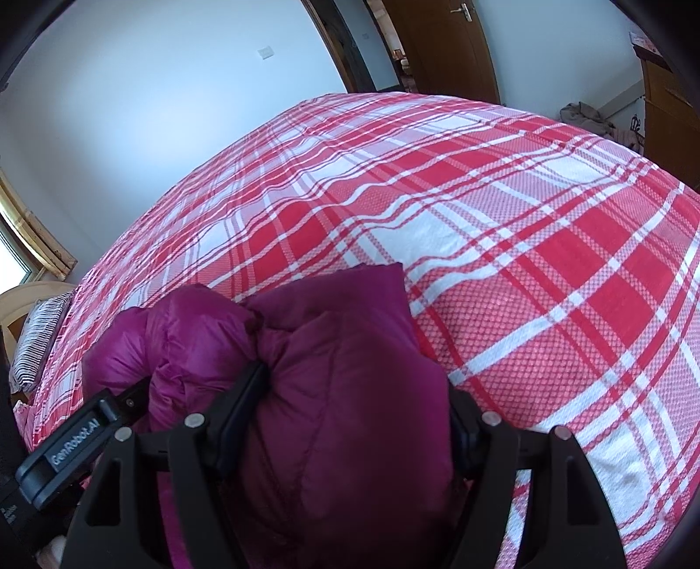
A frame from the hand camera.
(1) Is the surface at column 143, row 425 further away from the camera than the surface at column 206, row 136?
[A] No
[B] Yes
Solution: [A]
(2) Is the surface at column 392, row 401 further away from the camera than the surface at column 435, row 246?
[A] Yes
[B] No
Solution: [B]
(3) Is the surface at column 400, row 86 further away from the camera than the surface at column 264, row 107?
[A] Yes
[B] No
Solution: [A]
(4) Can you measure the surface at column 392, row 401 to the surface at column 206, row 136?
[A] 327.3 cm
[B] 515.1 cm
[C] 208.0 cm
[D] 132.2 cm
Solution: [C]
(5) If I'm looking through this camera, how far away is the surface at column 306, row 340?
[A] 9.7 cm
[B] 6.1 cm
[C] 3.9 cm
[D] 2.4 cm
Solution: [A]
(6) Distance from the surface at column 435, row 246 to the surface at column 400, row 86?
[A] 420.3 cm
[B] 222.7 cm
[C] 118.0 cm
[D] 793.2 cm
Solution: [A]
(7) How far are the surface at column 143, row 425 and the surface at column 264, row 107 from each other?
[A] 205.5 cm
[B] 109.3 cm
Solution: [A]
